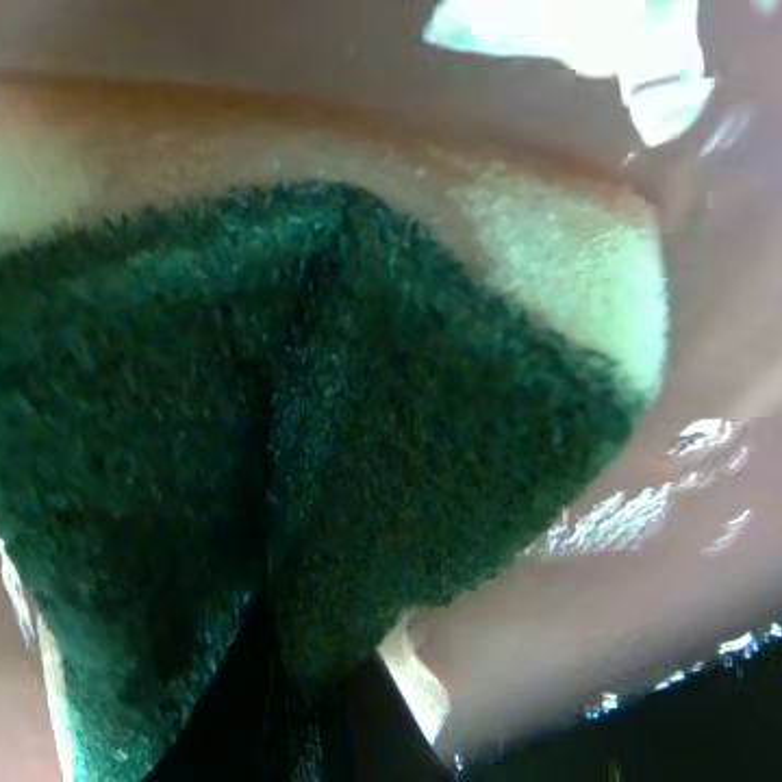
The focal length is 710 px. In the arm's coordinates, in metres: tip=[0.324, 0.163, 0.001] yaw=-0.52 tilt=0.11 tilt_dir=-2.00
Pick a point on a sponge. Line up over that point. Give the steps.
Sponge: at (348, 274)
Where the gripper would land: (294, 613)
Error right in the image: about 0.005 m
Error up in the image: about 0.051 m
Image right, in the arm's axes = (cos(yaw), sin(yaw)) = (cos(-0.52), sin(-0.52)) = (0.868, -0.497)
Image up, in the arm's axes = (-sin(yaw), cos(yaw)) = (0.497, 0.868)
Move = error right * image right + error up * image up = 0.005 * (0.868, -0.497) + 0.051 * (0.497, 0.868) = (0.030, 0.042) m
Target = tip + move = (0.324, 0.163) + (0.030, 0.042) = (0.354, 0.205) m
Distance to move = sqrt(0.030^2 + 0.042^2) = 0.052 m
Lined up before the move (within 0.02 m)? 0.052 >= 0.02, so no
